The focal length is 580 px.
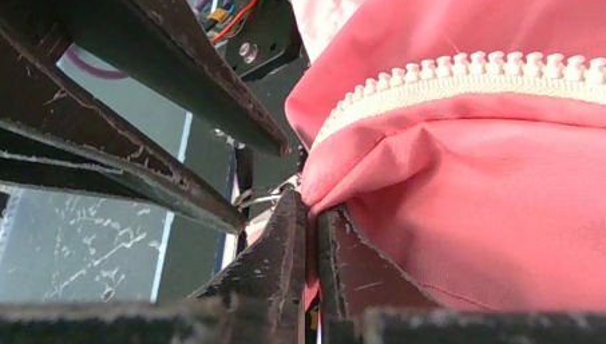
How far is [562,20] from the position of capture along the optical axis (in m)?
0.193

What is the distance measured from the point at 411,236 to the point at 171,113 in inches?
14.18

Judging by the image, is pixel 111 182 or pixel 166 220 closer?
pixel 111 182

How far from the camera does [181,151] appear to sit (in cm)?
41.8

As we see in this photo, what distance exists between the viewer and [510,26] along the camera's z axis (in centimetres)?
19.7

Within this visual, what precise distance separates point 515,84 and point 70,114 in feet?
0.313

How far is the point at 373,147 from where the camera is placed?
12.1 centimetres

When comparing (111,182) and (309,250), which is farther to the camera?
(111,182)

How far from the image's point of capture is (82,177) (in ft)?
0.563

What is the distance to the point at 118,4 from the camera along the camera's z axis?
14.1cm

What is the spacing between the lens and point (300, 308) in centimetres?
8.1

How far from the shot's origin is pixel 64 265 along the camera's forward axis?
1.629 ft

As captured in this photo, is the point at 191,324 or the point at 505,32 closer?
the point at 191,324

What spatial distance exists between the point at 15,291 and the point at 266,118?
1.593ft

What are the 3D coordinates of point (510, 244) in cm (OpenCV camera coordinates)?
(4.1, 1.4, 11.3)

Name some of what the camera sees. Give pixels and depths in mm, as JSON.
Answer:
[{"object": "zipper teeth", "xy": [547, 71], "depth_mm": 102}]

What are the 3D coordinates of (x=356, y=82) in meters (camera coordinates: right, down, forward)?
(0.020, -0.033, 0.210)

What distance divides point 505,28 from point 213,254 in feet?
0.706
